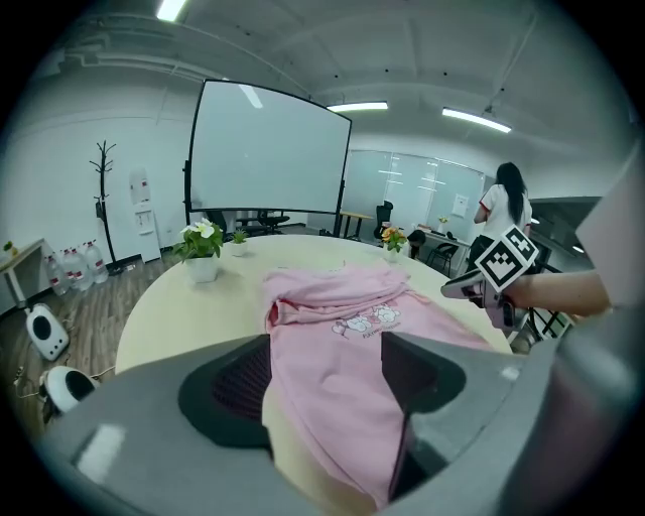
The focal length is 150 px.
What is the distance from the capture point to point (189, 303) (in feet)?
0.79

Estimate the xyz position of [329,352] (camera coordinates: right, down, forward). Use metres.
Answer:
(0.006, 0.130, 0.197)

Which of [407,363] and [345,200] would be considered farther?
[345,200]

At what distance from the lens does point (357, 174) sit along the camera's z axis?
3576 mm

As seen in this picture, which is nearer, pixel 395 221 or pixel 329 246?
pixel 329 246

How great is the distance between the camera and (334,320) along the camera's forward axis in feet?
0.88

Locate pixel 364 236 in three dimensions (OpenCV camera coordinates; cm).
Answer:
(105.7, -65.6, 394.6)

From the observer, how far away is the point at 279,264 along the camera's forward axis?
46.2 centimetres

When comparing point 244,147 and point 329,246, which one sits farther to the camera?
point 244,147

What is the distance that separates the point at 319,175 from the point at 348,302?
118.2 centimetres

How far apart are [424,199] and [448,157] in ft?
3.76

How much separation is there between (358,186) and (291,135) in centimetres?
313.3

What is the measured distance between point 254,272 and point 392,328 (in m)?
0.36

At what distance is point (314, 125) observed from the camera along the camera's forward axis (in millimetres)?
947

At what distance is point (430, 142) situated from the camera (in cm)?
251.8

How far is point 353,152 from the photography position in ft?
11.31

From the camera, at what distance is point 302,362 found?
0.567 ft

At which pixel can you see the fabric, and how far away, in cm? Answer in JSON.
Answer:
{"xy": [342, 333], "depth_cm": 24.2}
